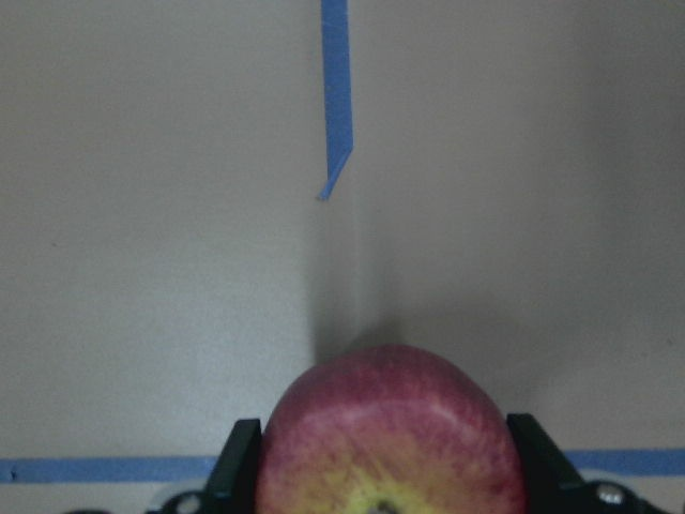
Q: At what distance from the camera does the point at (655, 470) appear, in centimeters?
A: 17.6
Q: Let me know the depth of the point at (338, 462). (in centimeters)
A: 13.5
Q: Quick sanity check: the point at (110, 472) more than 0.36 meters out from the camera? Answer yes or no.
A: No
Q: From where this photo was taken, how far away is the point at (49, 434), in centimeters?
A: 19.7
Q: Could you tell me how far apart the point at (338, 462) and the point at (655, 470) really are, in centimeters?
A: 12.1
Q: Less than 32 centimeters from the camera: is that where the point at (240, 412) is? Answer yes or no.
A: Yes
